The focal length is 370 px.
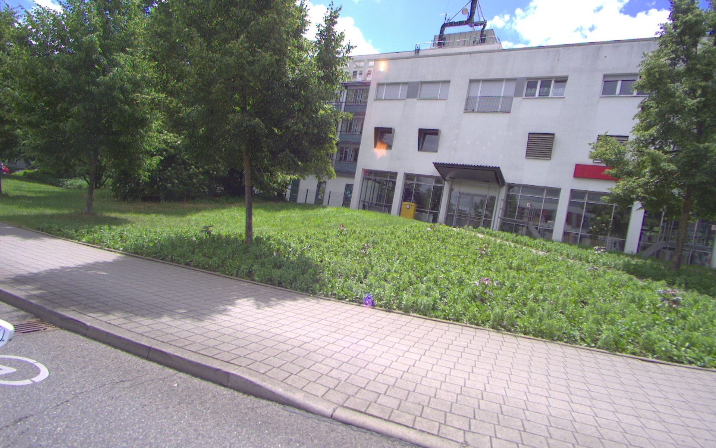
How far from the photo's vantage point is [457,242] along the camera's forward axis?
13391 millimetres

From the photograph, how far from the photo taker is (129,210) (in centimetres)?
1742

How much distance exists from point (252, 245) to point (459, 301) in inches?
228

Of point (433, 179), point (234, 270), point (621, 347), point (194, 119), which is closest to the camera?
point (621, 347)

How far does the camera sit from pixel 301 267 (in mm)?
8142

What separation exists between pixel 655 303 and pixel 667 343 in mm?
2543

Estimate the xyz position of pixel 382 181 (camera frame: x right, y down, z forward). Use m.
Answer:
(2.06, -4.54, 33.17)

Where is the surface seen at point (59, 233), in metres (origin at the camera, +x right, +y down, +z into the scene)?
(-8.39, -0.02, 10.30)

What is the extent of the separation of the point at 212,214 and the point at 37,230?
709 cm

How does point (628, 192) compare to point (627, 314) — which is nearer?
point (627, 314)

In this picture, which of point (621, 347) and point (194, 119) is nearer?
point (621, 347)

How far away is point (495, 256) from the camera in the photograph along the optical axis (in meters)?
10.9

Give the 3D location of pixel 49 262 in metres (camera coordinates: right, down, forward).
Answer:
(-6.01, 0.54, 7.13)

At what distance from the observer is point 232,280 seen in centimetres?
743

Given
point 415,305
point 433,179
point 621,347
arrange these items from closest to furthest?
point 621,347 < point 415,305 < point 433,179

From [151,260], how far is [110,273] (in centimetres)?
168

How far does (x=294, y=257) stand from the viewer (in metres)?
9.45

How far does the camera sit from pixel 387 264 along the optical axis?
893cm

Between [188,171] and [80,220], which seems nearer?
[80,220]

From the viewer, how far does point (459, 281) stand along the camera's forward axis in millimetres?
8145

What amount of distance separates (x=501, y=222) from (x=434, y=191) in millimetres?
10448

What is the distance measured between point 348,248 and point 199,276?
417cm

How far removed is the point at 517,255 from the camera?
12.1m
